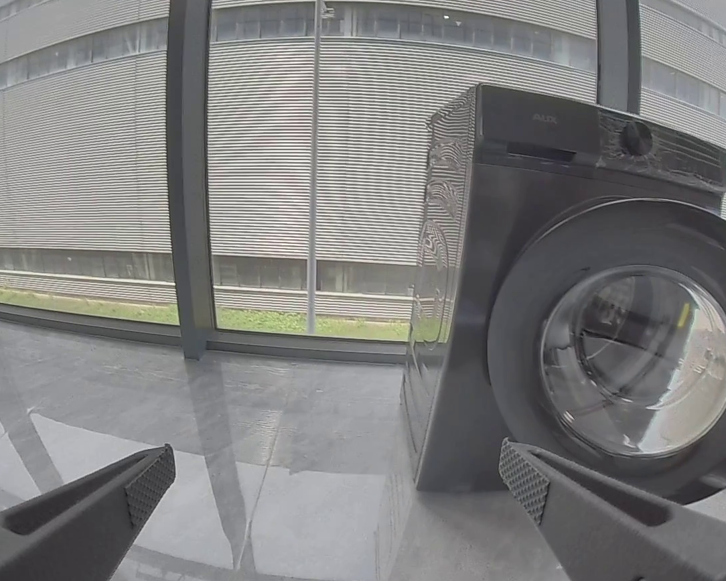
Estimate how far from the lens the surface at (209, 303) is. [inches] Answer: 48.7 inches
Is the surface at (180, 226) less than 19 inches away from where the picture was taken? Answer: no
The surface at (88, 100) and the surface at (410, 82): distance (inches)? Answer: 47.6 inches
From where this photo was taken, how far away is the surface at (414, 148) (inches)? Answer: 43.3 inches
Report the depth value at the surface at (88, 100). [inches] Answer: 38.4 inches
I'm wondering how far the surface at (209, 303) is from the surface at (180, 226). [inches] Answer: 13.4 inches
